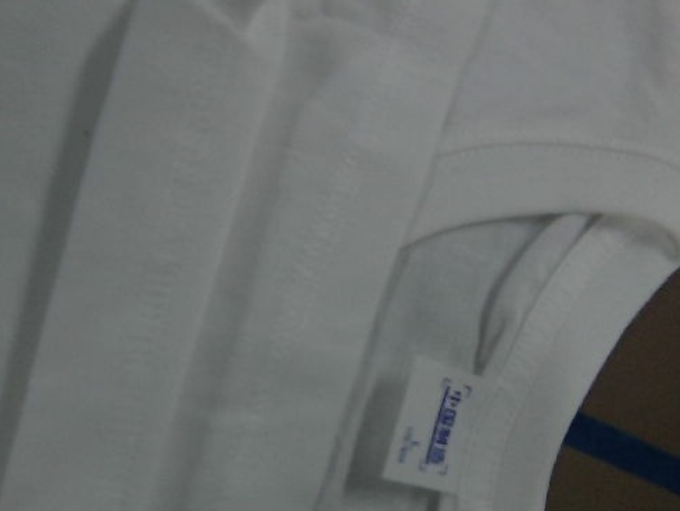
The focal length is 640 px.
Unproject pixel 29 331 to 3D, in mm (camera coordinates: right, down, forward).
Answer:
(-71, 17, 144)

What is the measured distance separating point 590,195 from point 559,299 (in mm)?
31

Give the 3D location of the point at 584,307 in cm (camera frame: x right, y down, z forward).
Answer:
(6.7, 1.4, 17.7)

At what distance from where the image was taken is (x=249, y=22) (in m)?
0.166

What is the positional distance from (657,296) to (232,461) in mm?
128

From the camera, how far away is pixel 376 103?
0.560 ft

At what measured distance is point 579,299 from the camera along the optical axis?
0.581 ft

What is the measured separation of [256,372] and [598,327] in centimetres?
9.5

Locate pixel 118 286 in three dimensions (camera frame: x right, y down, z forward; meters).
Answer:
(-0.052, 0.007, 0.149)

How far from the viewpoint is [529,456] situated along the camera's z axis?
0.547ft

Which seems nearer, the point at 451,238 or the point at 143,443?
the point at 143,443

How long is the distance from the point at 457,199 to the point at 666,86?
7.7cm

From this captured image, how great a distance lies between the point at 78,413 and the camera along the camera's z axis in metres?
0.144

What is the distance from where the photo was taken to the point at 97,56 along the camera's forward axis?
0.156 meters

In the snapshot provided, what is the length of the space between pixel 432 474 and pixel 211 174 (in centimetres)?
9.2

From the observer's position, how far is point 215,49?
0.535 feet

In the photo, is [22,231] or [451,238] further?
[451,238]

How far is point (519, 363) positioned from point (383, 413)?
3.9cm

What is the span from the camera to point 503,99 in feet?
0.591

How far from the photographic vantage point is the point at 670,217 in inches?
7.31
